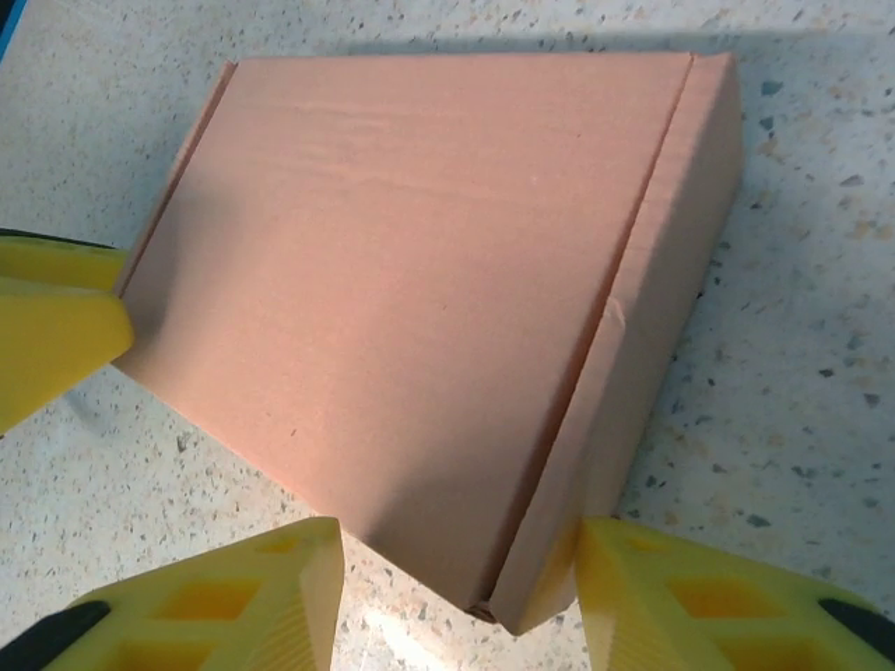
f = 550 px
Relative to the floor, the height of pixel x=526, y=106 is 41mm.
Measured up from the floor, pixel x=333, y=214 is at 44mm.
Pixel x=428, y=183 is 43mm above the floor.
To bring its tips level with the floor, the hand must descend 43mm.
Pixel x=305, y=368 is 46mm above the floor.
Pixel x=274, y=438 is 48mm above the floor.
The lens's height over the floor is 128mm.
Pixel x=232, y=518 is 0mm above the floor.
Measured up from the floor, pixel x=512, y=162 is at 42mm.
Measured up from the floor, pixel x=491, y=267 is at 44mm.
